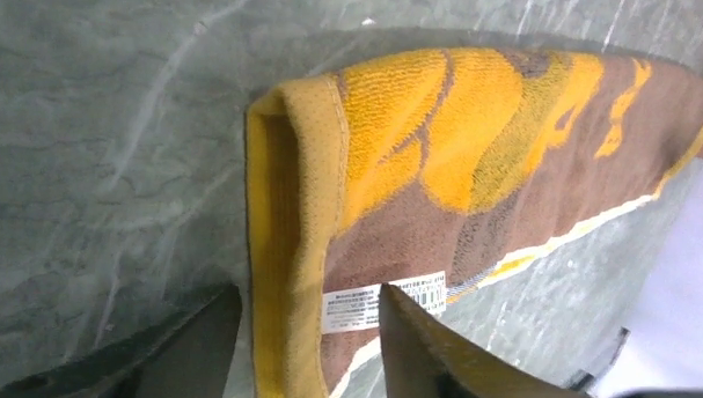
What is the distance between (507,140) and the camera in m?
0.217

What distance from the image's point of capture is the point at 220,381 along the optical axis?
0.431 feet

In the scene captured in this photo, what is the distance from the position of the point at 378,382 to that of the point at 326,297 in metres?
0.111

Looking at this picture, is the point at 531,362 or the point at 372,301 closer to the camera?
the point at 372,301

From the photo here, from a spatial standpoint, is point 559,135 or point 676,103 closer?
point 559,135

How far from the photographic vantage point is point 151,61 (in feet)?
0.350

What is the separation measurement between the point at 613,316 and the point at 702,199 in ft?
0.848

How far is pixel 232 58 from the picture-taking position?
121mm

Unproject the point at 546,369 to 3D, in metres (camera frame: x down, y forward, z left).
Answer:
(0.181, 0.528, -0.205)

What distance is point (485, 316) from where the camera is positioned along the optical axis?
1.063 feet

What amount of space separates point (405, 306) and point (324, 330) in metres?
0.047

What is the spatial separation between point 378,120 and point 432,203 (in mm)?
64

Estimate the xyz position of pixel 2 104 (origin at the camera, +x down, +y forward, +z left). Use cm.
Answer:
(-1.7, 8.9, 6.4)

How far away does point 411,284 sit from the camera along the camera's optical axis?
204 millimetres

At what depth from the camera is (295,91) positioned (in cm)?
11.8

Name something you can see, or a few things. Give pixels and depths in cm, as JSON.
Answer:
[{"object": "small white label", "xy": [353, 310], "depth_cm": 16.2}]

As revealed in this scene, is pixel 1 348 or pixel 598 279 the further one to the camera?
pixel 598 279

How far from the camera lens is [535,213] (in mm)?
284
